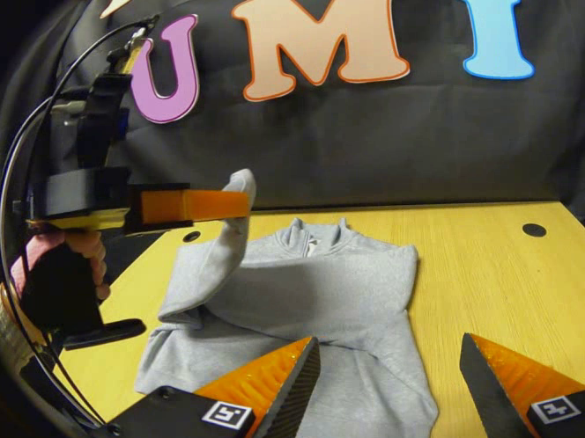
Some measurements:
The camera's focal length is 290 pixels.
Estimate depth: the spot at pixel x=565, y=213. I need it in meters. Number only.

0.416

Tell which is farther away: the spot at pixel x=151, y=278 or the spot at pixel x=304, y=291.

spot at pixel x=151, y=278

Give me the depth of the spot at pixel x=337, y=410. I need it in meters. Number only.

0.247

